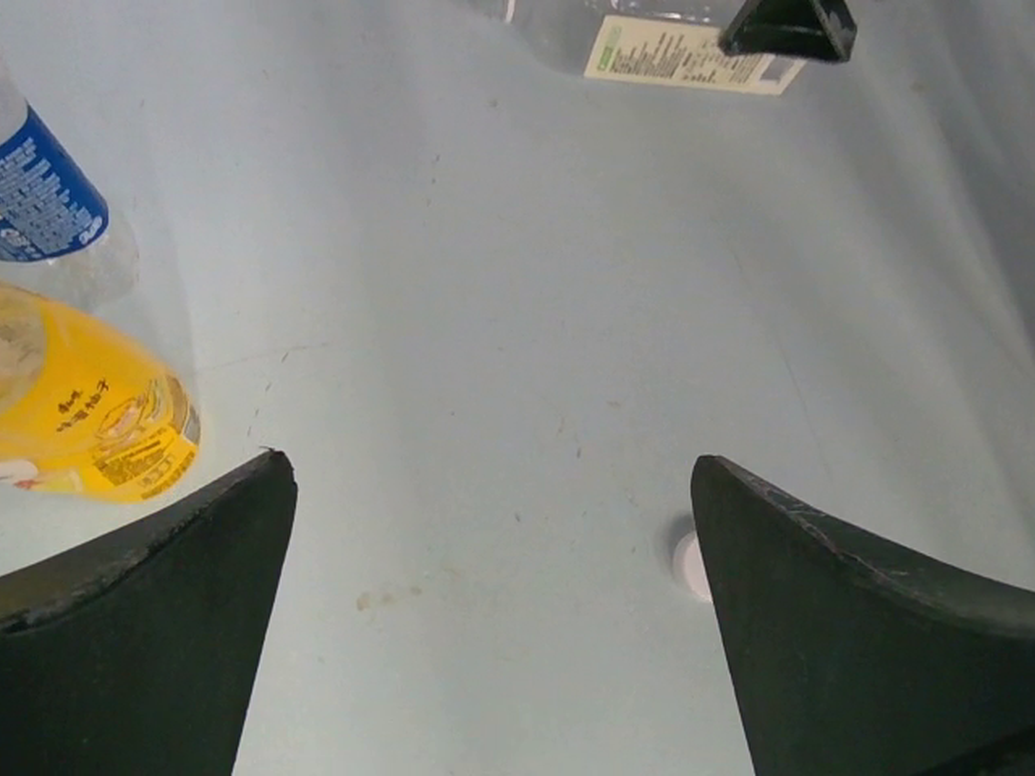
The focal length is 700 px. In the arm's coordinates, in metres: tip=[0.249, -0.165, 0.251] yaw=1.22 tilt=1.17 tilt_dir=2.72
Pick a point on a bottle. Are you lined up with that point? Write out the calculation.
Bottle: pixel (0, 372)
Spot straight below the gripper: (421, 542)
Offset right in the image ~ -0.130 m
Offset up in the image ~ 0.035 m
Image right, in the arm's axes = (cos(yaw), sin(yaw)) = (cos(1.22), sin(1.22)) = (0.344, 0.939)
Image up, in the arm's axes = (-sin(yaw), cos(yaw)) = (-0.939, 0.344)
Move = offset right * image right + offset up * image up = -0.130 * (0.344, 0.939) + 0.035 * (-0.939, 0.344) = (-0.078, -0.110) m
New position = tip + move = (0.249, -0.165) + (-0.078, -0.110) = (0.171, -0.275) m
Length of the move = sqrt((-0.078)**2 + (-0.110)**2) = 0.135 m
Lined up (within 0.02 m)? 0.135 >= 0.02, so no
